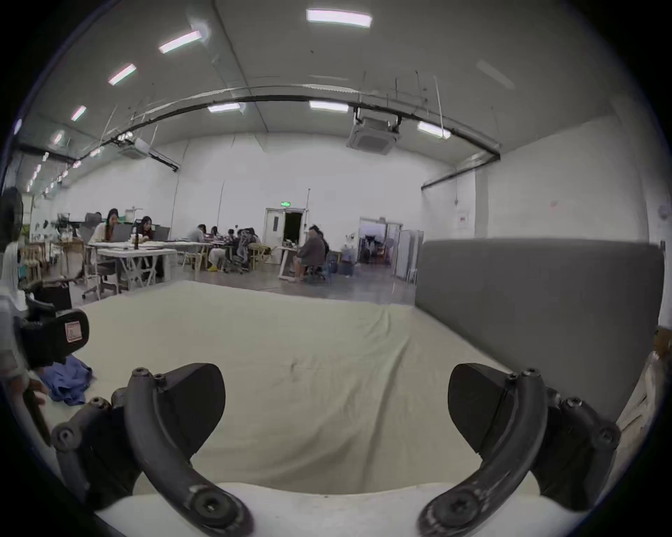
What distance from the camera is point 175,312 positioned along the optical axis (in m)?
0.757

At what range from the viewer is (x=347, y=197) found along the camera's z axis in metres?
7.134

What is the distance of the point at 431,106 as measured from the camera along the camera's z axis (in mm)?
3890

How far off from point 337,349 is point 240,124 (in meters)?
8.508

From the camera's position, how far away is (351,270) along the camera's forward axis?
641.4 cm

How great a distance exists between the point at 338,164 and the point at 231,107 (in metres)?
4.407

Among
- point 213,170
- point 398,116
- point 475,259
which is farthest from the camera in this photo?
point 213,170

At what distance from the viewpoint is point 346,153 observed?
6.916 meters

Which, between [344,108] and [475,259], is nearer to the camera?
[475,259]

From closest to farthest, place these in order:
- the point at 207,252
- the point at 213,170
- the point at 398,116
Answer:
the point at 398,116 → the point at 207,252 → the point at 213,170

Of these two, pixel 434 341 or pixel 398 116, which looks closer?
pixel 434 341

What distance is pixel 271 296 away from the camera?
1.344m

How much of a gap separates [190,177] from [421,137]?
30.666 feet

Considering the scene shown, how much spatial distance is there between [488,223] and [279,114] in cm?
880.0

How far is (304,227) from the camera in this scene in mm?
7107

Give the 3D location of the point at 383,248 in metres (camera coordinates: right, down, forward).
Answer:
(1.923, -0.808, 7.882)

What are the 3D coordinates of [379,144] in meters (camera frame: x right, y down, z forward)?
(0.955, -2.750, 3.776)

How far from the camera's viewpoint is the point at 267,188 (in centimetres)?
681.9

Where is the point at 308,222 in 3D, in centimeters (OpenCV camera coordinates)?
(-100.4, -170.5, 711.2)

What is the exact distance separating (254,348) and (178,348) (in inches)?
10.89

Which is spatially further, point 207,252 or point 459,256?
point 207,252

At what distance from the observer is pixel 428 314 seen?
1.204 m

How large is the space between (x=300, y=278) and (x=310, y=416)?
4233 mm
